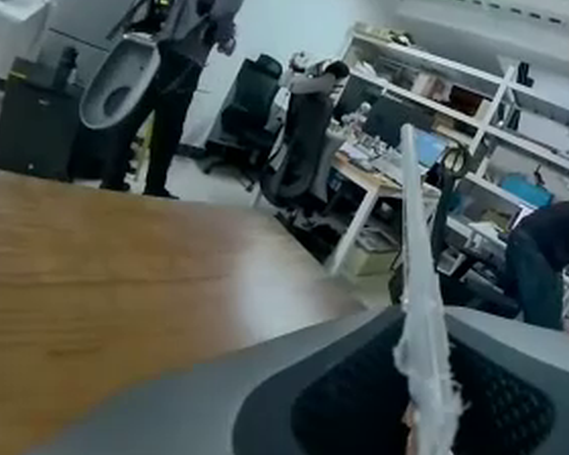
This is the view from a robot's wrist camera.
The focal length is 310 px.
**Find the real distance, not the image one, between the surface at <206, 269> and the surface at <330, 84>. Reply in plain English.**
Roughly 1.38 metres in a straight line.

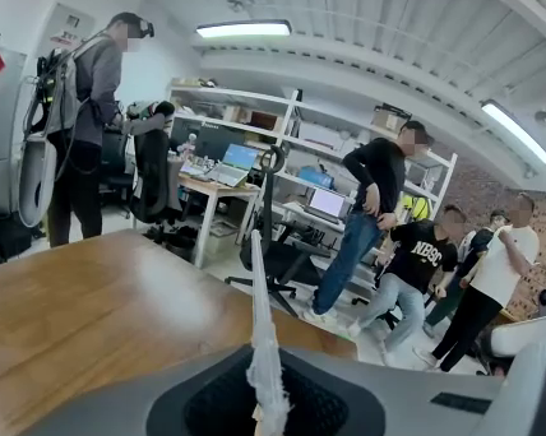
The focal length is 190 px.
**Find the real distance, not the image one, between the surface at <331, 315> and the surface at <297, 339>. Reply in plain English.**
Roughly 1.57 metres in a straight line.

